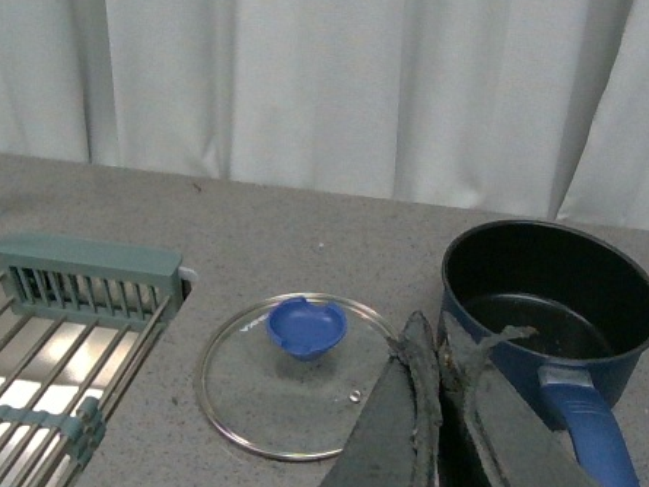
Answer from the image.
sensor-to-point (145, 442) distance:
42.4 cm.
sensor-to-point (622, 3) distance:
53.8 cm.
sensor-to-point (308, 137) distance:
67.8 cm.
